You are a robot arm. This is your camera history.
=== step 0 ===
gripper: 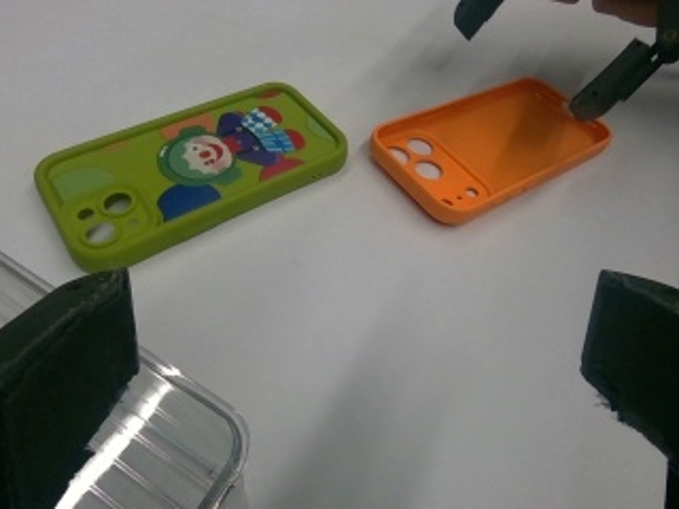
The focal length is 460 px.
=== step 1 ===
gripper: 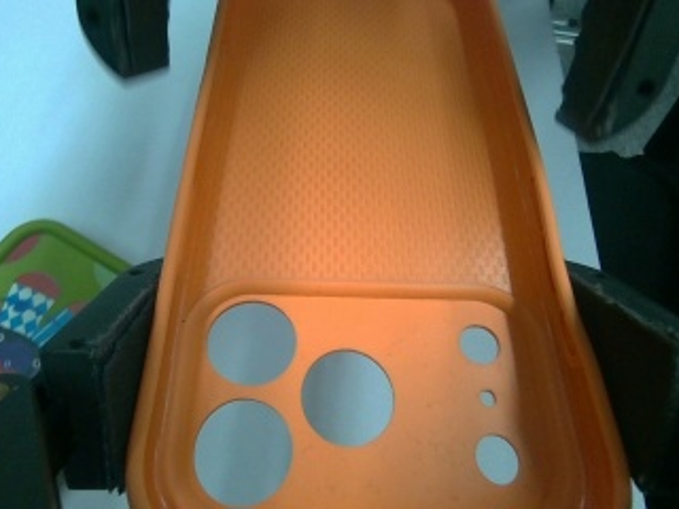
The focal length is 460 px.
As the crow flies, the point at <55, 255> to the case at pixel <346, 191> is 14.2 cm.
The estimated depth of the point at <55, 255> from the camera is 17.8 cm.
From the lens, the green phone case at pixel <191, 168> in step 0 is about 23.1 cm away.
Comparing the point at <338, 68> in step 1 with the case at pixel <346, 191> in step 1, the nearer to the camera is the case at pixel <346, 191> in step 1.
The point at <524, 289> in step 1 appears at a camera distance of 8.8 cm.
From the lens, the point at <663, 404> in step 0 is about 7.4 cm away.
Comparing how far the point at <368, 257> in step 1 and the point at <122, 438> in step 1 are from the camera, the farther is the point at <368, 257> in step 1.
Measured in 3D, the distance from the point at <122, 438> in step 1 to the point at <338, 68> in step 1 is 9.7 cm.
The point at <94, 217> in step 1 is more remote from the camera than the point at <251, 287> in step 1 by 11.6 cm.
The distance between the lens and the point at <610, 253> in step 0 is 25.1 cm.
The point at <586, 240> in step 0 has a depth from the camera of 25.4 cm.
